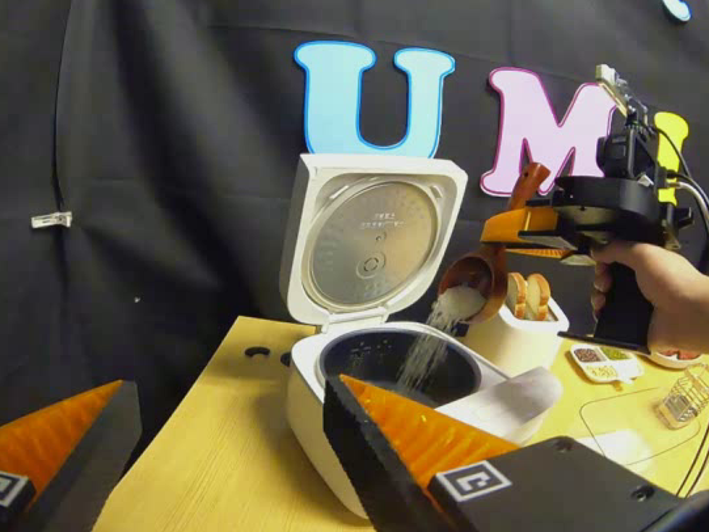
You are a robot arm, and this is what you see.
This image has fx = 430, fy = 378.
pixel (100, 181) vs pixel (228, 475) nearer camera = pixel (228, 475)
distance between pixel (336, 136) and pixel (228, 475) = 685 millimetres
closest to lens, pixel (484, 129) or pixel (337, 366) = pixel (337, 366)
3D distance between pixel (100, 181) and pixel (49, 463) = 846 millimetres
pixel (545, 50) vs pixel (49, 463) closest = pixel (49, 463)
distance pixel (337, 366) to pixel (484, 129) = 611 millimetres
